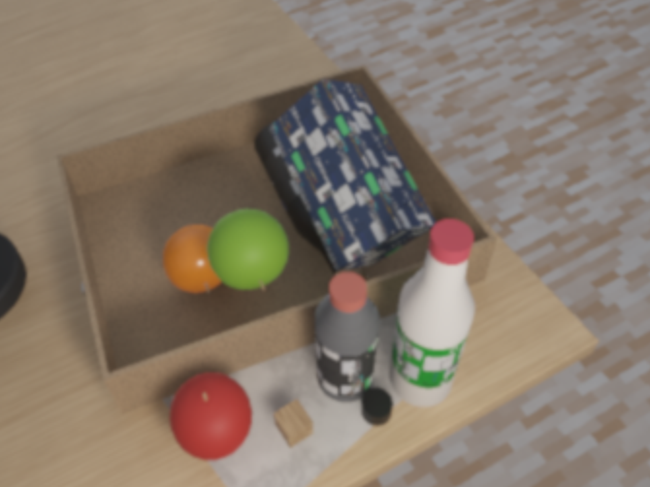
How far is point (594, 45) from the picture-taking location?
2061mm

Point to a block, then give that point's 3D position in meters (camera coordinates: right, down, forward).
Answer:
(293, 423), at (-0.029, 0.162, 0.638)

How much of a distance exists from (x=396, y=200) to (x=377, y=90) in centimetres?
23.4

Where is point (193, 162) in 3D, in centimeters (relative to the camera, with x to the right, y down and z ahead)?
(-17.0, -10.4, 85.9)

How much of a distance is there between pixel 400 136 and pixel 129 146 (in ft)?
1.079

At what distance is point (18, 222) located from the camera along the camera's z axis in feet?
2.641

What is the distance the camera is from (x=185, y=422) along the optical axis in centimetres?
59.9

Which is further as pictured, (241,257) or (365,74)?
(365,74)

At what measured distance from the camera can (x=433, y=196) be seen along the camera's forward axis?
79.4 centimetres

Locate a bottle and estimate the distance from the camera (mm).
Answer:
[433,319], 557 mm

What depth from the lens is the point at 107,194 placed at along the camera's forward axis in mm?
826

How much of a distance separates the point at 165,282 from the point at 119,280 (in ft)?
0.176

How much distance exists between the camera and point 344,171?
67.2cm

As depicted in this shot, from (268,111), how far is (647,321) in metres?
1.051

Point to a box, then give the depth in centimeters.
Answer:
(350, 175), 66.8 centimeters

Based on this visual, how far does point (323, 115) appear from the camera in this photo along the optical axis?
68.2cm

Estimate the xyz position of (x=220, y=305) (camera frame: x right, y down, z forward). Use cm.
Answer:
(-11.3, 6.7, 73.6)

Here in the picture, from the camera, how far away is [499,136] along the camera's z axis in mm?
1840
